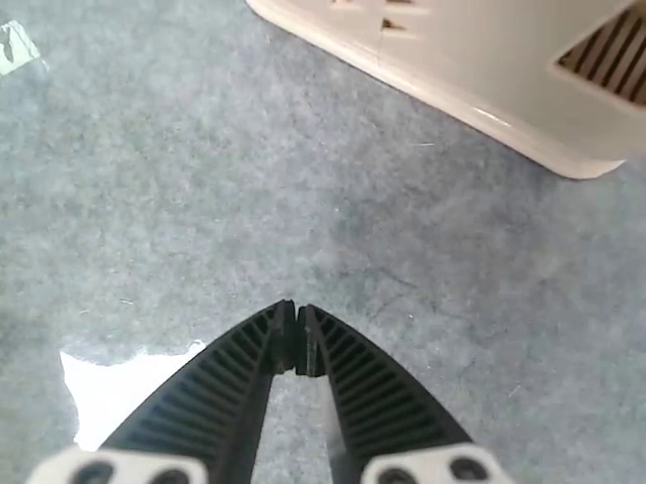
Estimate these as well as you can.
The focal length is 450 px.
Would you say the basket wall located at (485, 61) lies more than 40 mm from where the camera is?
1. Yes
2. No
1. Yes
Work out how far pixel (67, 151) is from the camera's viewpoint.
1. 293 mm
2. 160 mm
2. 160 mm
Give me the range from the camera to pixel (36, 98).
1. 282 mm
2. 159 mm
2. 159 mm
